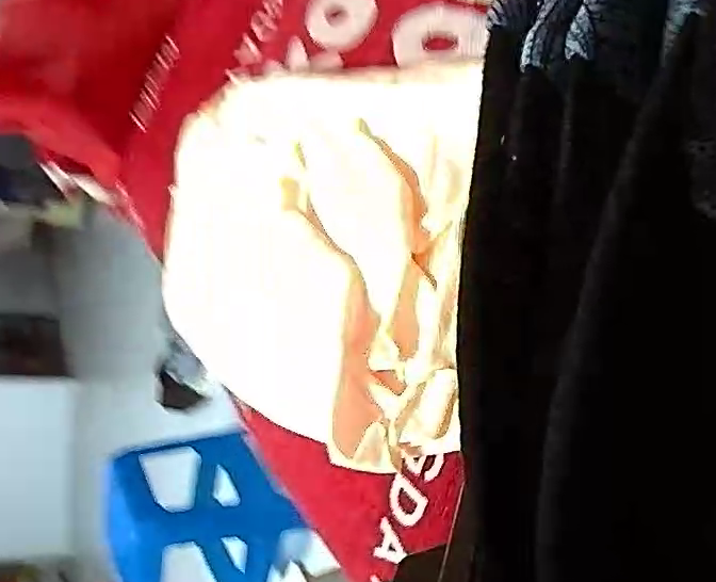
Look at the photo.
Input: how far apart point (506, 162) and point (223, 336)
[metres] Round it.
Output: 0.58 m.
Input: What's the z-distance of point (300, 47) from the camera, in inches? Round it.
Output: 25 in.
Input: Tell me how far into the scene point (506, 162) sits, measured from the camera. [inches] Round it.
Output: 4 in.
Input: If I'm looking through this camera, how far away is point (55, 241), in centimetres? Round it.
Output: 410 cm.
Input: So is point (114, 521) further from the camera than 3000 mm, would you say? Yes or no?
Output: No.
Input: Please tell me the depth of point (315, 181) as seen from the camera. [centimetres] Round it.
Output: 52 cm.
